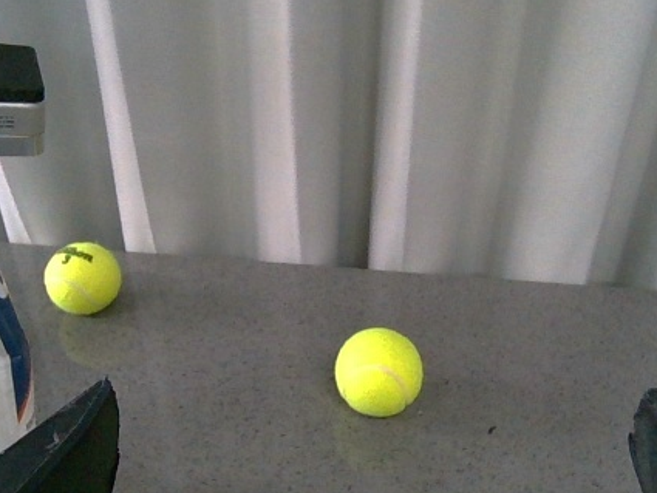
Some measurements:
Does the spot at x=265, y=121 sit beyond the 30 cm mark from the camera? yes
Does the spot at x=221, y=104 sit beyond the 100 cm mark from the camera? no
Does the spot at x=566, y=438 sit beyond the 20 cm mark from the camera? yes
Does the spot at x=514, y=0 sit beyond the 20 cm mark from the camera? yes
